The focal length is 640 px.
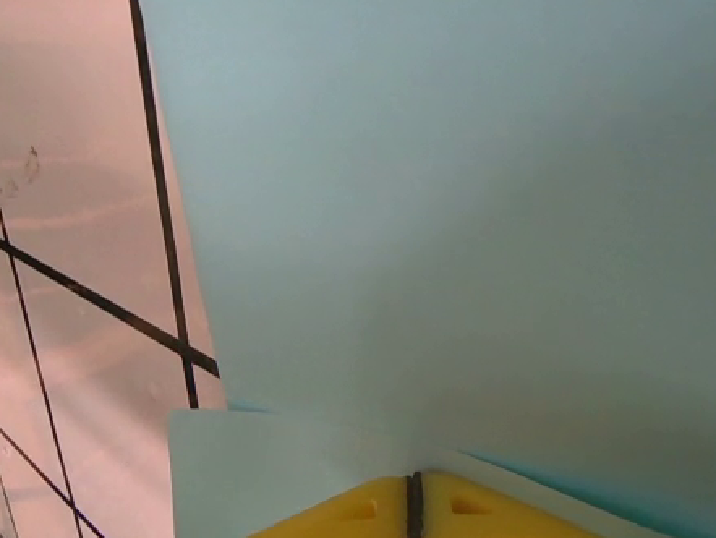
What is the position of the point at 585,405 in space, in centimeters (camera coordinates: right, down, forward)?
(2.5, 1.5, 7.0)

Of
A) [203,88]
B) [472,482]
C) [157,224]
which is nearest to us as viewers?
[472,482]

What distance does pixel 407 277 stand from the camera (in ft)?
0.275

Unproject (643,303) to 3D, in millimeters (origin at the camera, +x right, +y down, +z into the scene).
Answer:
(28, 3, 61)

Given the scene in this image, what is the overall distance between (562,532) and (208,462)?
79mm

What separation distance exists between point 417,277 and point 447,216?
0.034ft

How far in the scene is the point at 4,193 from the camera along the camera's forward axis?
0.191 m

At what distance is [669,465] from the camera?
2.52 inches

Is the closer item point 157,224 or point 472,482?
point 472,482

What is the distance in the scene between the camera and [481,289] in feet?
0.248

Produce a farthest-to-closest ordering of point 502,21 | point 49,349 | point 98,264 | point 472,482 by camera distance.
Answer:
point 49,349
point 98,264
point 472,482
point 502,21

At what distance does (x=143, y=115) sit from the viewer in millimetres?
120

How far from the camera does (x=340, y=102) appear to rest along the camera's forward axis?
0.084m

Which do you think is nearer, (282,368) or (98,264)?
(282,368)

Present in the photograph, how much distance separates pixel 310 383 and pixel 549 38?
0.219ft

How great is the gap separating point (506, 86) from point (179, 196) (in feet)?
0.238

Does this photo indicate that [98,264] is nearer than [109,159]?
No

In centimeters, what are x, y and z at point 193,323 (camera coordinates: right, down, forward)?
(-3.3, 1.1, 13.0)

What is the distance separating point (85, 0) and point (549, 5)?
98 millimetres

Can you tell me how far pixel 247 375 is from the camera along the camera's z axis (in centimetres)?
12.0

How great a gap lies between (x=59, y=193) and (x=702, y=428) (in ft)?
0.493

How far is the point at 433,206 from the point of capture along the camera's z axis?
77 mm

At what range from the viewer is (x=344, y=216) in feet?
0.294
